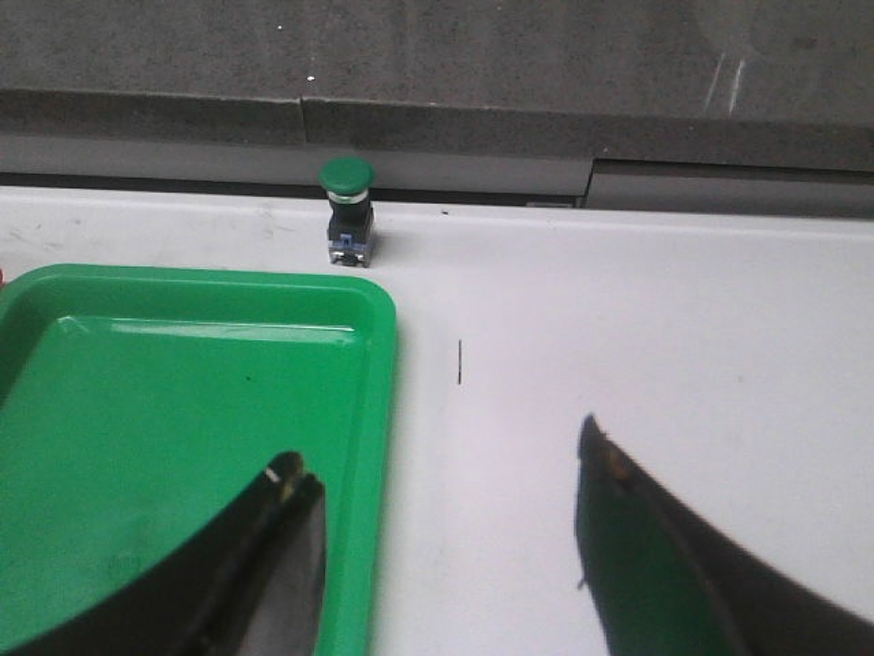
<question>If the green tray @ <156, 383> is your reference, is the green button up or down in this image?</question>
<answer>up</answer>
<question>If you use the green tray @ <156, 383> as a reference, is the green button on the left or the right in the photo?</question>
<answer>right</answer>
